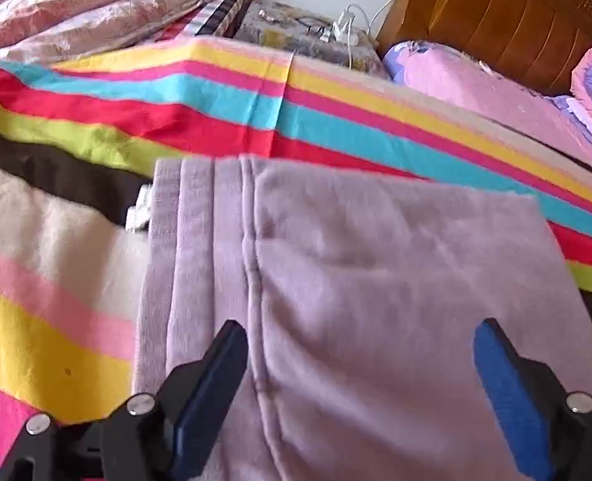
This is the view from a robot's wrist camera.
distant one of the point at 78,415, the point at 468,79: point at 468,79
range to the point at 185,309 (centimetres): 16.6
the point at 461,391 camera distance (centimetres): 18.0
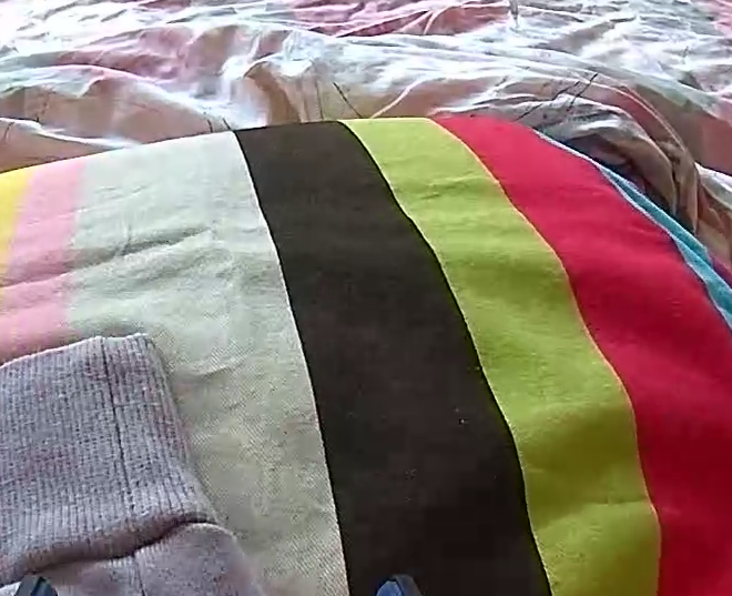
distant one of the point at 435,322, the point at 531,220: point at 531,220
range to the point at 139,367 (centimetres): 16.0
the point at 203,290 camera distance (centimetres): 18.7
